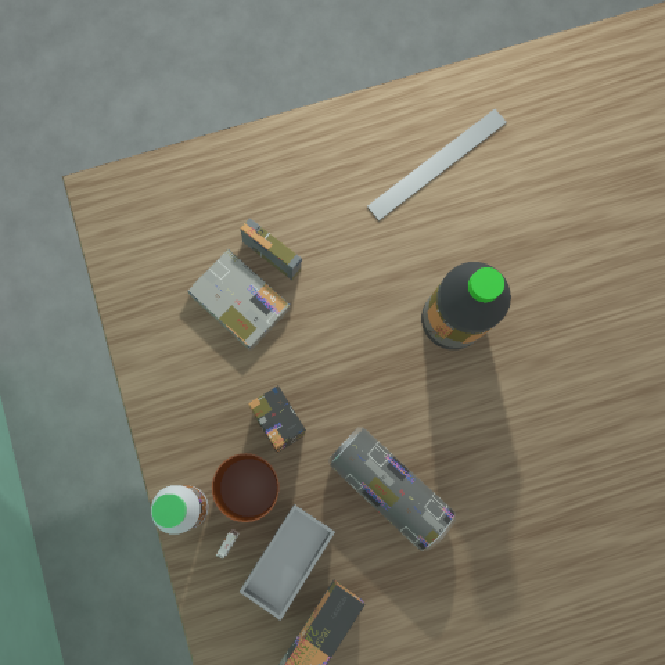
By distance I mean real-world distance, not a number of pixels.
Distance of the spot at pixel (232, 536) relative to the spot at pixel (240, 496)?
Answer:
66 mm
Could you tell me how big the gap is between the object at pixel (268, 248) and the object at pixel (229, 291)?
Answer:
20 mm
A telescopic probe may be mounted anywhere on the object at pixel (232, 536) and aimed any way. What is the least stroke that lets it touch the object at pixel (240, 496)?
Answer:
13 mm
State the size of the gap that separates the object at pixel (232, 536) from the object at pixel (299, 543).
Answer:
31 mm
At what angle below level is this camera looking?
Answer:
78 degrees
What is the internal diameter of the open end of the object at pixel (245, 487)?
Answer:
63 mm
